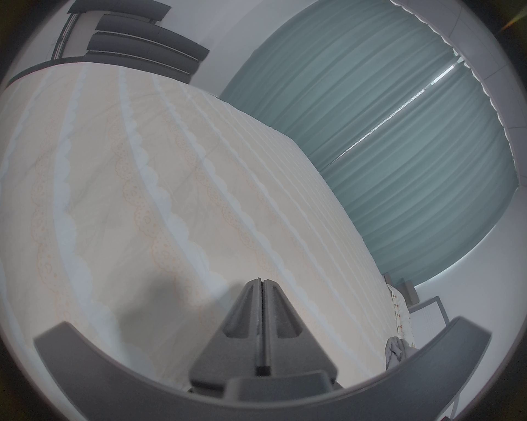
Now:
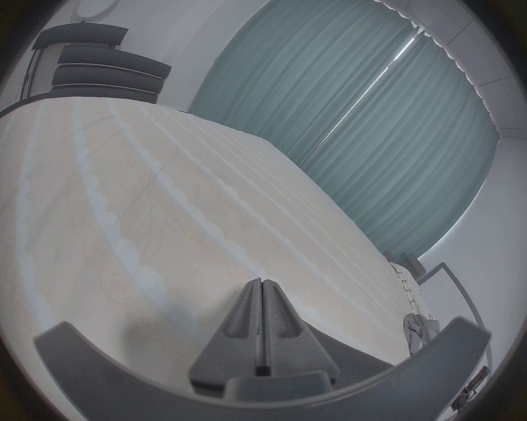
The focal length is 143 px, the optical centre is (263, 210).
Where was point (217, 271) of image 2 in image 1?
[249, 256]
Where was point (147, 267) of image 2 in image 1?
[194, 243]
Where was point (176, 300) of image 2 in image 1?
[216, 275]
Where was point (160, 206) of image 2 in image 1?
[206, 191]
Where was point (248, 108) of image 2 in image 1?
[279, 105]
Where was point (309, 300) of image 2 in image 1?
[314, 297]
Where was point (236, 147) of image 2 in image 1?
[267, 144]
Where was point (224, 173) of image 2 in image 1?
[257, 169]
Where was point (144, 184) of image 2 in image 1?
[191, 167]
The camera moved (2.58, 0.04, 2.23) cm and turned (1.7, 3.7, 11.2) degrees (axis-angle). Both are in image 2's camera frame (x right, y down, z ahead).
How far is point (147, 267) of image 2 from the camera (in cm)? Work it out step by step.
In image 1: (194, 243)
Lens distortion: too large to triangulate
Depth ~ 7.8 cm
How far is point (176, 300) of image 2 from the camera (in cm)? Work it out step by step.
In image 1: (216, 275)
Lens distortion: too large to triangulate
Depth ~ 7.7 cm
